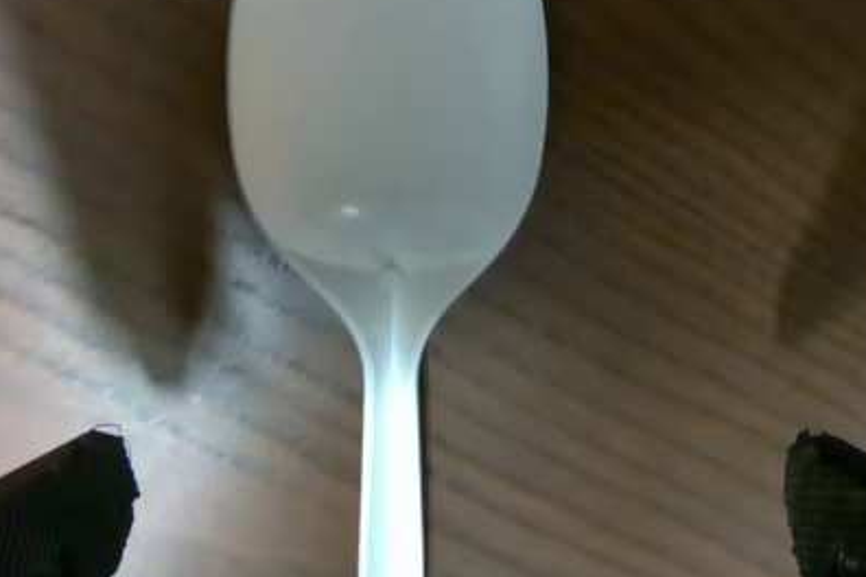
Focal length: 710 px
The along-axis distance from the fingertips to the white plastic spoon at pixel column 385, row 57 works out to 0.014 metres.
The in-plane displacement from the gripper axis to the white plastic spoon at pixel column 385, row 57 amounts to 0.007 metres left and 0.052 metres up.
